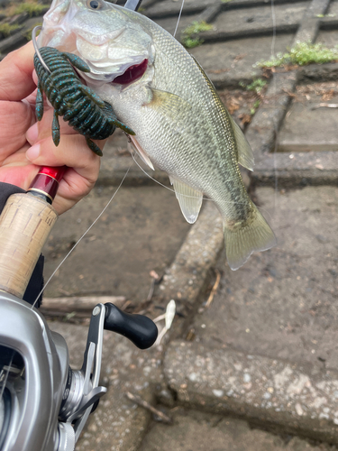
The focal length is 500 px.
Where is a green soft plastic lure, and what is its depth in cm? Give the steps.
Pixel: (73, 98)
Opposite edges: (35, 53), (104, 138)
Span in pixels = sqrt((104 - 35)**2 + (138 - 53)**2) = 109 px
Actual span ~ 6.5 cm
Depth = focal length * actual span / span in pixels = 500 * 6.5 / 109 = 29.8 cm
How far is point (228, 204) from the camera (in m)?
0.402
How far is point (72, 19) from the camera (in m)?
0.312
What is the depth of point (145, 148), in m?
0.339
